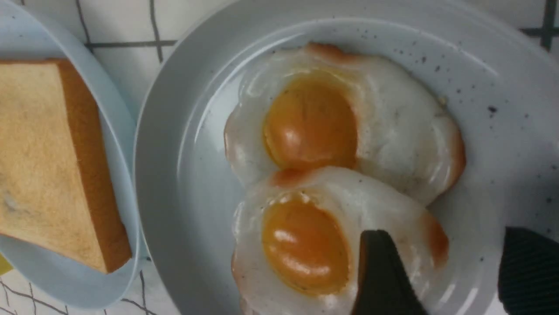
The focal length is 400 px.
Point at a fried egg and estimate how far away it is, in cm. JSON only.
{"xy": [334, 110], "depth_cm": 13.1}
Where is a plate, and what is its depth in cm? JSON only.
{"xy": [480, 64], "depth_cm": 11.1}
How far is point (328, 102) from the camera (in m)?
0.131
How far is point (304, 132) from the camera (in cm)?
13.7
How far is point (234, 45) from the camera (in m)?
0.145
